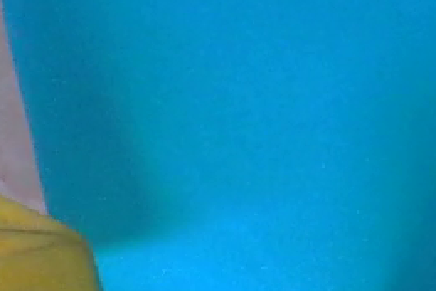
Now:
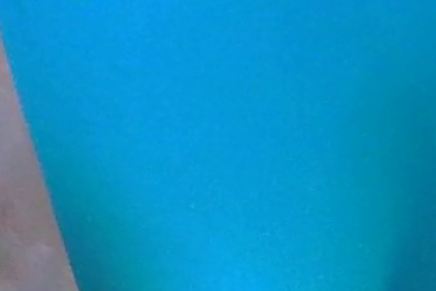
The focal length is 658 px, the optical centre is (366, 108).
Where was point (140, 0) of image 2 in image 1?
out of view
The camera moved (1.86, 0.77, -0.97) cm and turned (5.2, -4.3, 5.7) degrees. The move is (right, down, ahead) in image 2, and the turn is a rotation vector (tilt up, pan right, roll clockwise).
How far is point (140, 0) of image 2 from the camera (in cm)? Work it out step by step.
Same point in image 1: out of view, so can't triangulate
Estimated depth: about 10.9 cm
